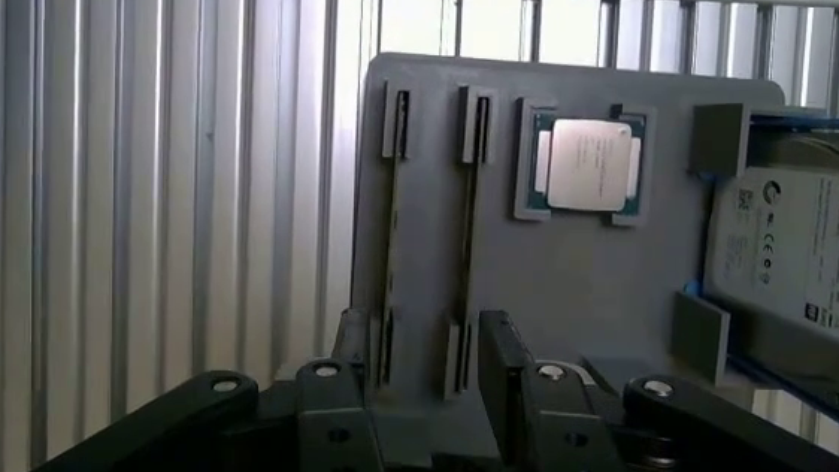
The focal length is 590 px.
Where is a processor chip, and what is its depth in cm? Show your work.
Position in the image: (591, 151)
Endpoints: (590, 210), (594, 119)
Span in pixels = sqrt((594 - 590)^2 + (210 - 119)^2) = 91 px
Physical span: about 4.3 cm
Distance from the camera = focal length * physical span / span in pixels = 590 * 4.3 / 91 = 27.9 cm
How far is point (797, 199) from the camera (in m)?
0.23
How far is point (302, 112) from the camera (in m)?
0.29
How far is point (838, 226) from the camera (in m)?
0.21
